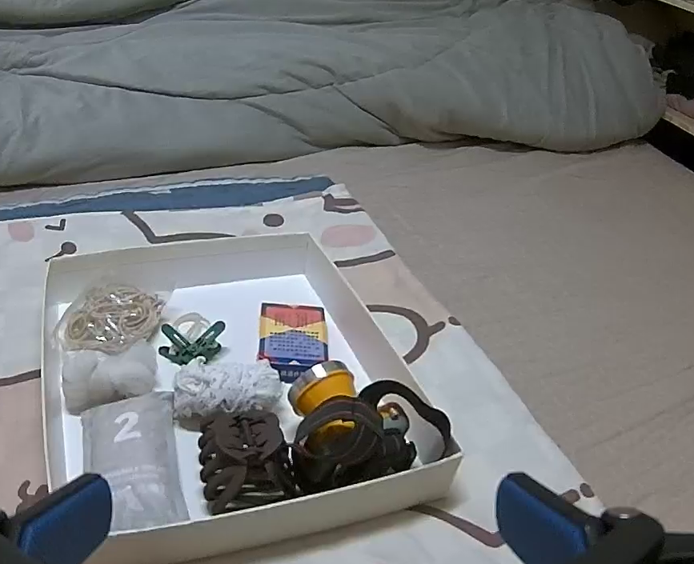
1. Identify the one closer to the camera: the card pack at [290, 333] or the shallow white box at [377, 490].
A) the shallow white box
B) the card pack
A)
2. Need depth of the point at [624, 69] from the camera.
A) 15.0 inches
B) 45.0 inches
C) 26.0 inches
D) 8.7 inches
B)
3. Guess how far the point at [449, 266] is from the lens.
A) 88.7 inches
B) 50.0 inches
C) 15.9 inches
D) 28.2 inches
D)
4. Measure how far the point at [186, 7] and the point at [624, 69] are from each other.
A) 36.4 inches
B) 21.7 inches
A)
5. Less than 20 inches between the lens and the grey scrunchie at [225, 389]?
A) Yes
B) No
A)
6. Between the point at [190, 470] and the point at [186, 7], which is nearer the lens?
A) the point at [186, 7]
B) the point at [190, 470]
B)
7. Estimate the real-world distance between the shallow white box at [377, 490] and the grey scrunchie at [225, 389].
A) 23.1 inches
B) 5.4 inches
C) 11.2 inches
B)
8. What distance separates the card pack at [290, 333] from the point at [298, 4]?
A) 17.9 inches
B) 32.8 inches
B)
